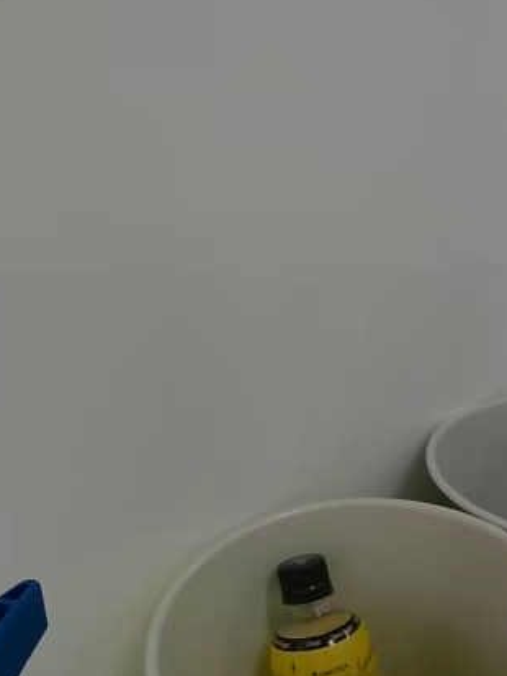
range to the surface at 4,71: 27.7 cm
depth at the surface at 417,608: 38.1 cm
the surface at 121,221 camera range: 31.1 cm
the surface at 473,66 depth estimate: 43.2 cm
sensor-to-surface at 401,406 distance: 44.6 cm
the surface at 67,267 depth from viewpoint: 29.8 cm
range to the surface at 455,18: 41.6 cm
